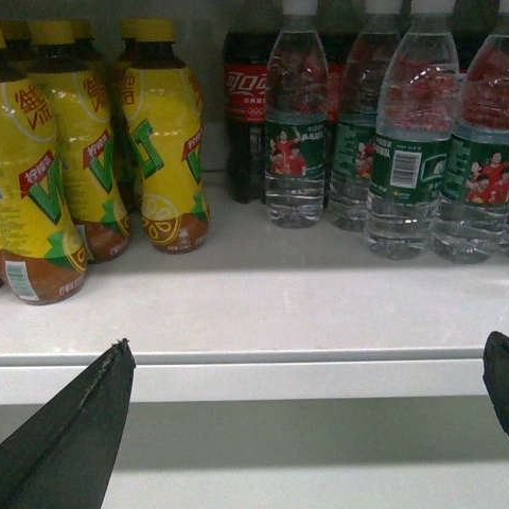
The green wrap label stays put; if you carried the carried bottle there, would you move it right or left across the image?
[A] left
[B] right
A
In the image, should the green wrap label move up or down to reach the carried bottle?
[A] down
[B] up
B
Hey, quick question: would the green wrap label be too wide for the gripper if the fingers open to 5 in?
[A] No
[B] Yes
A
